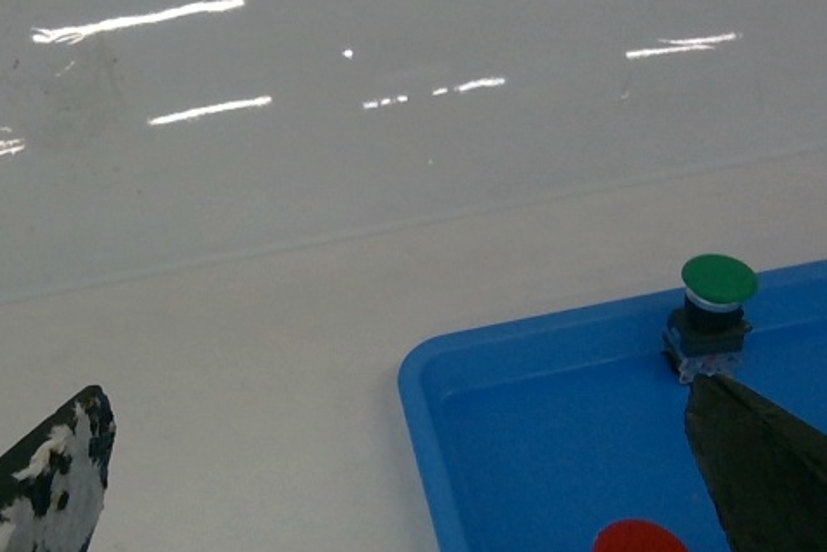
<question>So how far away from us is the green button in this picture? (Unit: centimeters) Digits only.</question>
<answer>39.0</answer>
<question>Work out how far left or right the green button is from the claw. (Unit: centimeters)</question>
<answer>right by 20.1</answer>
